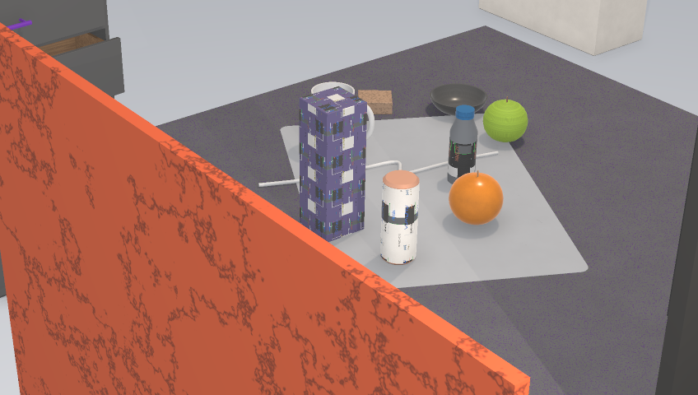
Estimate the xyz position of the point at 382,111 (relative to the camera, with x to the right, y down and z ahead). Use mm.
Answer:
(60, -156, 2326)

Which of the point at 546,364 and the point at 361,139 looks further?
the point at 361,139

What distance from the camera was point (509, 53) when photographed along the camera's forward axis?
259.0 cm

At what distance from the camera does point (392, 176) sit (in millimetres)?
1836

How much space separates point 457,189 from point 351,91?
315mm

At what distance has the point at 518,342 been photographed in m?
1.714

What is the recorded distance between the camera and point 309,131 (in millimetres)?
1876

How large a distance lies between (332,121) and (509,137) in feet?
1.558

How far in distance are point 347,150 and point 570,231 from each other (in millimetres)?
376

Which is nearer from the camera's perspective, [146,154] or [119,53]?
[146,154]

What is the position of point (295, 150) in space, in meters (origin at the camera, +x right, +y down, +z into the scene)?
(-0.092, -0.081, 2.199)

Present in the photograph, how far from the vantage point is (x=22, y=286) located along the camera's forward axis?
7.052 feet

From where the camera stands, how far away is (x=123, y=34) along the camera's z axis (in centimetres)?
489.4

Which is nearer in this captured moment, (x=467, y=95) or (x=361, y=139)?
(x=361, y=139)

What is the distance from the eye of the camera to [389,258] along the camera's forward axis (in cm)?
187.4

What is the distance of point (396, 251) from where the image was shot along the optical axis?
1864 millimetres

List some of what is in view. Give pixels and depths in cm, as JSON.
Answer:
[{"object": "bottle", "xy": [462, 144], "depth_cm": 205.8}, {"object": "can", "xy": [399, 217], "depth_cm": 183.6}]

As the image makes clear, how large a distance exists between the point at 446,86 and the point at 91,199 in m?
0.809
